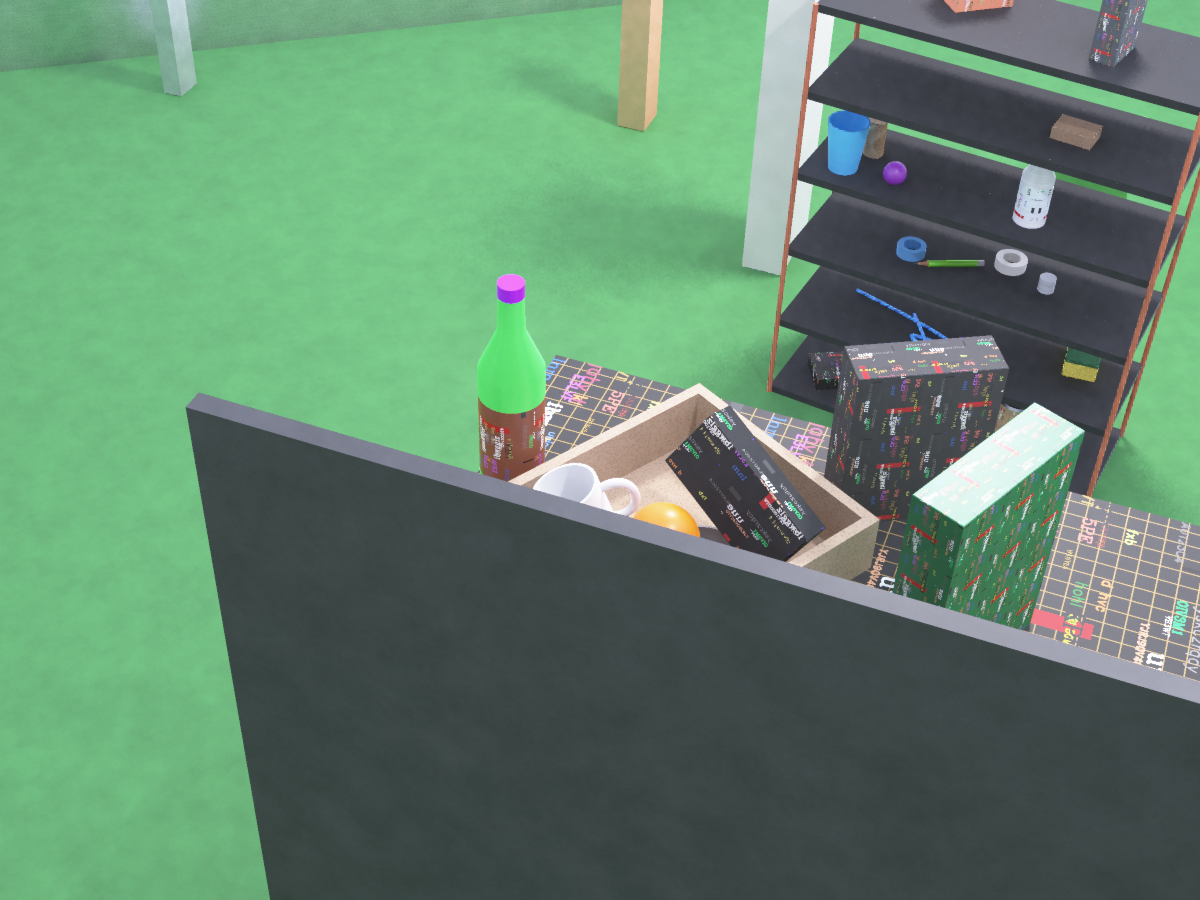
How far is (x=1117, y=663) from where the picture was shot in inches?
46.60

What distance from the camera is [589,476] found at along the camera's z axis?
1.903m

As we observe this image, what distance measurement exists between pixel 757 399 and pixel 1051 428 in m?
1.565

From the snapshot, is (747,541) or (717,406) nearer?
(747,541)

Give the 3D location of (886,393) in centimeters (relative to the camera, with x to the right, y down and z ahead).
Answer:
(31.3, -6.2, 186.9)

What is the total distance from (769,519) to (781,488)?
0.119 ft

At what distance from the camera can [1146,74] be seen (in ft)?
8.541

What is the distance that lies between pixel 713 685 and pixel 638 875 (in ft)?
0.933

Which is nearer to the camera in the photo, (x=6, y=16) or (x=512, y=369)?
(x=512, y=369)

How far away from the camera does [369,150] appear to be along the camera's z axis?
12.740 ft

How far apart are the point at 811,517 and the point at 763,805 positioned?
1.713 ft

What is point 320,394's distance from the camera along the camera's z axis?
323.2 centimetres

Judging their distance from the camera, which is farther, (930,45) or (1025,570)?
(930,45)

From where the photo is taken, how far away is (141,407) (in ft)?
10.461

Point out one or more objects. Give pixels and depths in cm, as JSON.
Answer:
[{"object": "bottle", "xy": [511, 391], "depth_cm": 187.7}]

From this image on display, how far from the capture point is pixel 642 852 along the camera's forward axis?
1.506 meters

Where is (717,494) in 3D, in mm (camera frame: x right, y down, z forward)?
(131, 49, 1902)

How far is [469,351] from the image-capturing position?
3.343 meters
